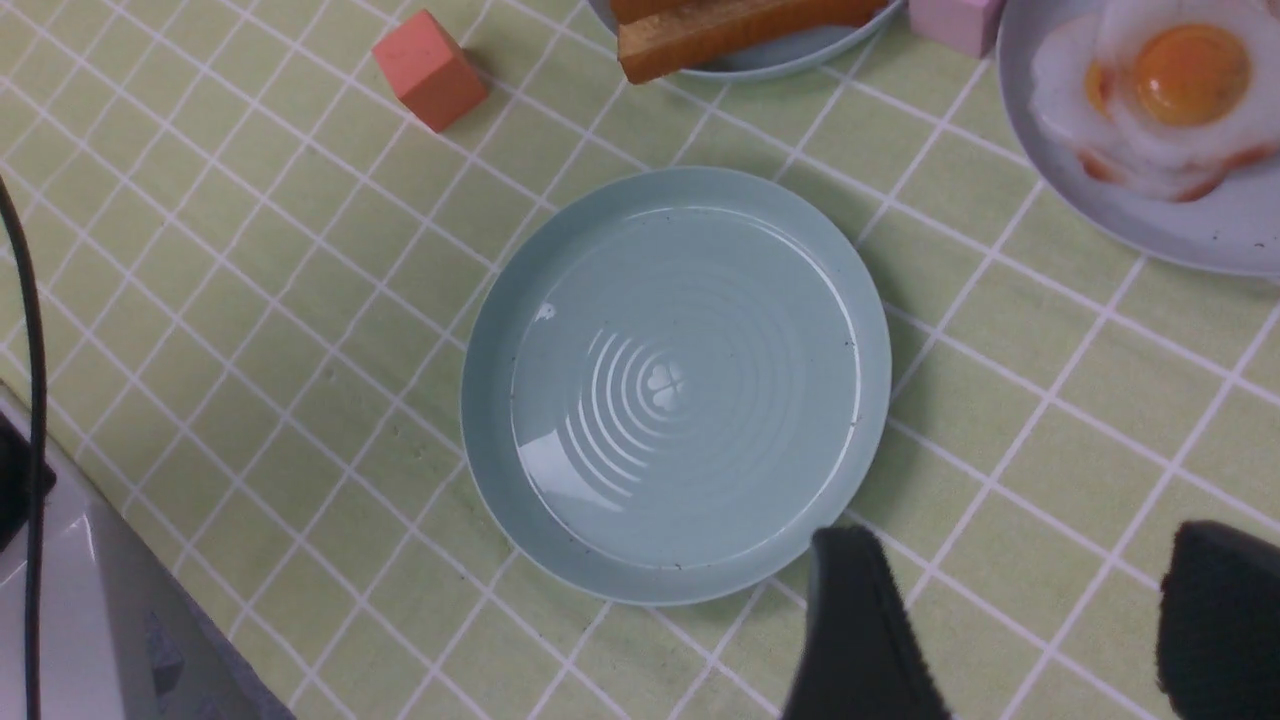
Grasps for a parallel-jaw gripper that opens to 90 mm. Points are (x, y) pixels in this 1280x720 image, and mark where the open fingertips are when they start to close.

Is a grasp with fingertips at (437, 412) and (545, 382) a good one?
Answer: Yes

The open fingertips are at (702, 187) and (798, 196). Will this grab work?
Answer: No

